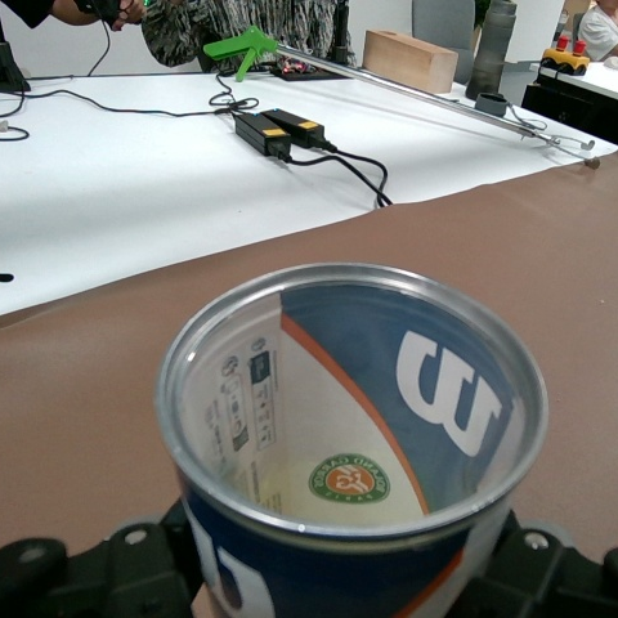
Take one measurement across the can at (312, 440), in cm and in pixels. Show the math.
Physical size ≈ 7.8 cm
Edges: (164, 440), (542, 440)
Size in pixels = 542 − 164 = 378 px
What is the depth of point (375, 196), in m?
0.675
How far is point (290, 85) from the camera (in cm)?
105.3
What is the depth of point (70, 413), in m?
0.320
